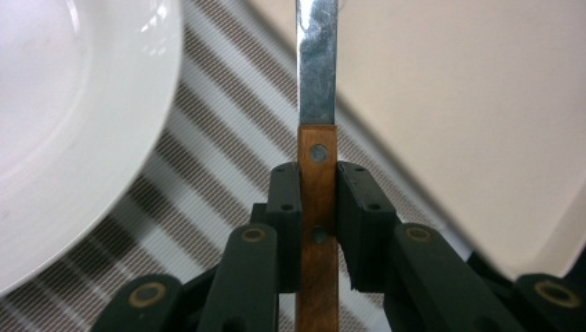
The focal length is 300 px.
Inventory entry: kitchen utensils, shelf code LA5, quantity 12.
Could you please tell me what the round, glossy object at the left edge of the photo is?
It is a white plate.
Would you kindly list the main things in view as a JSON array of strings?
["utensil with a metal blade and wooden handle", "white plate", "striped mat or cloth", "cream-coloured tray or board", "black gripper fingers"]
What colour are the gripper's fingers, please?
Black or very dark grey.
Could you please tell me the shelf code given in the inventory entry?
LA5
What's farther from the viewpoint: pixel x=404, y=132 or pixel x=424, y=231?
pixel x=404, y=132
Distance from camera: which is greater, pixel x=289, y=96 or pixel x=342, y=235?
pixel x=289, y=96
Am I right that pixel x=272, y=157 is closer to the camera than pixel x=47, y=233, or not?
no
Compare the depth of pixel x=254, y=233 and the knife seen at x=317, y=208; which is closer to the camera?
pixel x=254, y=233
